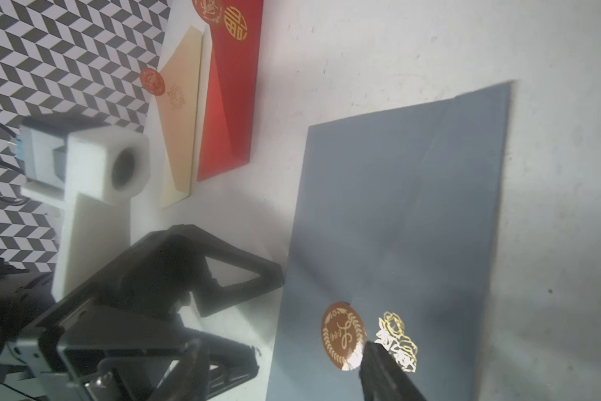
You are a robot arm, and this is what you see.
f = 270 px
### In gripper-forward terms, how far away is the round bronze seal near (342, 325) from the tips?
About 36 mm, forward only.

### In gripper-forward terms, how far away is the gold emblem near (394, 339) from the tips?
About 19 mm, forward only.

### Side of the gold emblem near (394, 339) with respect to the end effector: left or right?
Confirmed: right.

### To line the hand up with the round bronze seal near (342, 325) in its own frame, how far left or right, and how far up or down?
Move 36 mm to the right and 29 mm down.

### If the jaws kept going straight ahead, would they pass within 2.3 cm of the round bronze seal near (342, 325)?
no

